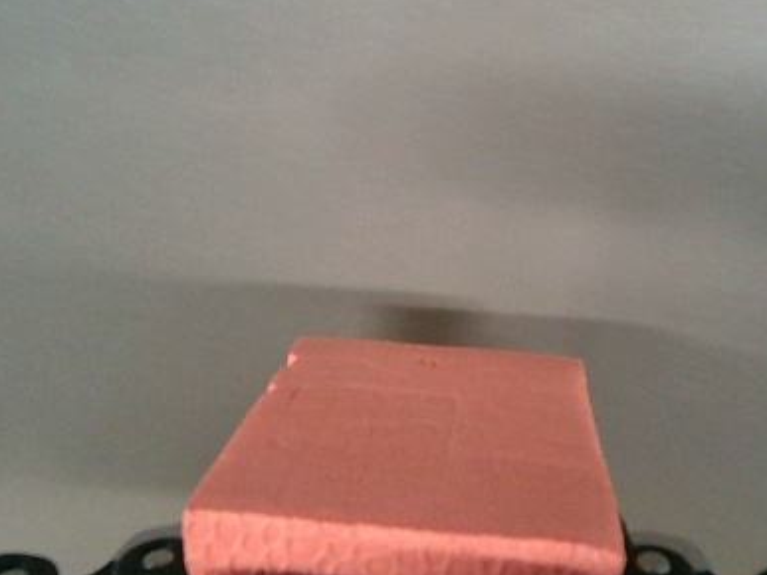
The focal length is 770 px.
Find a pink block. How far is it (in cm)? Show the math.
Pixel: (403, 520)
Edge pixels: (185, 513), (617, 513)
Span in pixels = 617 − 185 = 432 px
Real span ≈ 6.0 cm
Distance from the camera = focal length × real span ÷ span in pixels = 770 × 6.0 ÷ 432 = 10.7 cm
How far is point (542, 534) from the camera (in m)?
0.10
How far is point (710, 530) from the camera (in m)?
0.22
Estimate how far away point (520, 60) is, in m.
0.18
